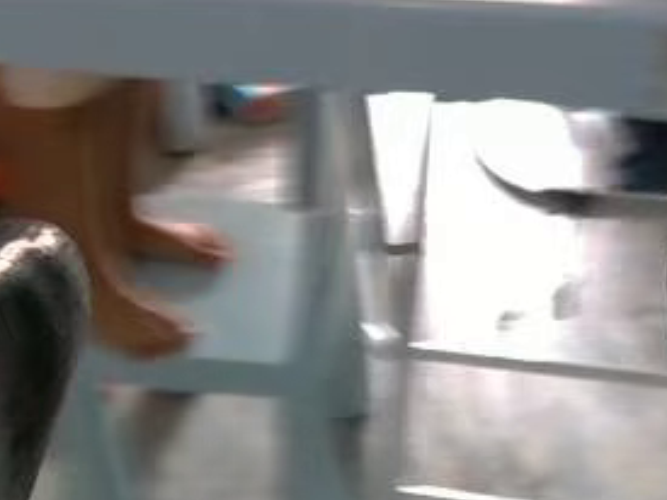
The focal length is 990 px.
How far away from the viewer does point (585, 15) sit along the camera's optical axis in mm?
388

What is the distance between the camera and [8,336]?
0.271 feet

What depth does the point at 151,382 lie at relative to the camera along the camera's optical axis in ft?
3.077

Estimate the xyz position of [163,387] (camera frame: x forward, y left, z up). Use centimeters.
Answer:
(93.8, 16.1, -12.9)

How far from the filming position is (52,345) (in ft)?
0.307

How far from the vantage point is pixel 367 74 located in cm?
42.4

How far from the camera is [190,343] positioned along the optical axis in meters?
0.918

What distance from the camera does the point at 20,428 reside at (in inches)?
3.42

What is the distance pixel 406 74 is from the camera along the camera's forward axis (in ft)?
1.374

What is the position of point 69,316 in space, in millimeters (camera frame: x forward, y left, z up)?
(100, 27, -7)

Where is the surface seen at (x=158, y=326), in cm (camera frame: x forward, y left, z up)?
(91.6, 16.2, -7.0)

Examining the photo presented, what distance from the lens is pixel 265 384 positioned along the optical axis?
90.6cm
